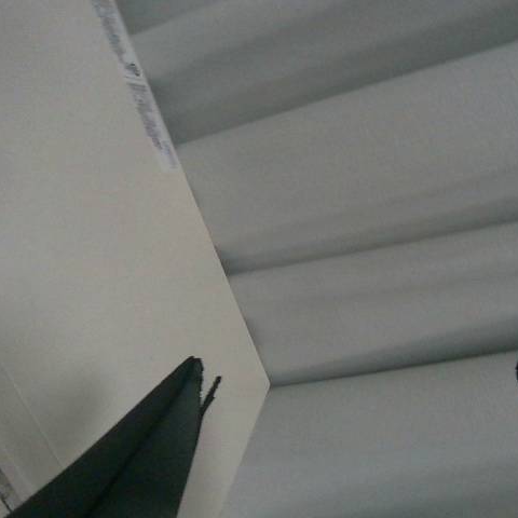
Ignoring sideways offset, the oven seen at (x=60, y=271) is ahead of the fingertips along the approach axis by 7.4 cm.
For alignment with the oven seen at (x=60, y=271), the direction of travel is left.
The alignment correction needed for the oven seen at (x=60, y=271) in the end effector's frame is 11.0 cm left and 2.1 cm down.
